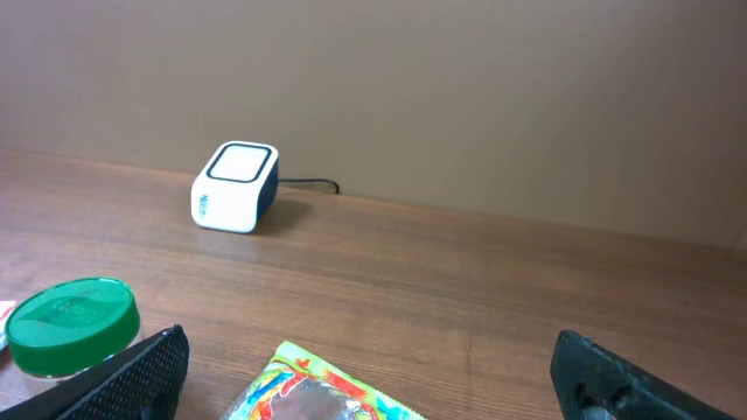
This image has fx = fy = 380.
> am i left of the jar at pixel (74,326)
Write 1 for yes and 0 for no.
0
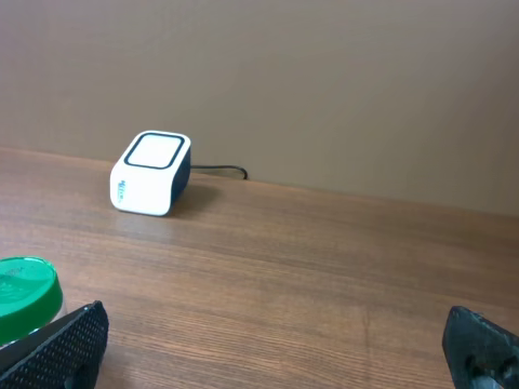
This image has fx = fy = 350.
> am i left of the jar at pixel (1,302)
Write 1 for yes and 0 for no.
0
